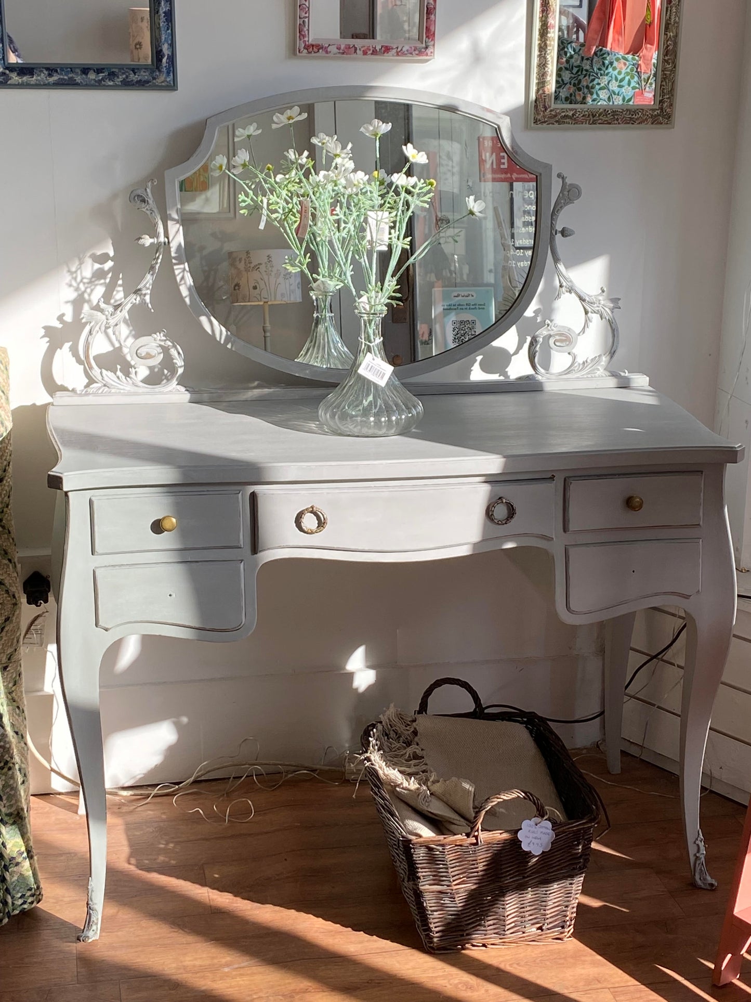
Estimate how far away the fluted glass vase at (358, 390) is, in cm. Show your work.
Edges: (376, 305), (376, 437)
Physical size ≈ 23.2 cm
Apparent size = 437 - 305 = 132 px
Focal length ≈ 960 px
Depth = focal length * physical size / apparent size = 960 * 23.2 / 132 = 168.7 cm
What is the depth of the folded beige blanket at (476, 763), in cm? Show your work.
Edges: (364, 763), (546, 764)
Physical size ≈ 35.4 cm
Apparent size = sqrt((546 - 364)^2 + (764 - 763)^2) = 182 px
Depth = focal length * physical size / apparent size = 960 * 35.4 / 182 = 186.7 cm
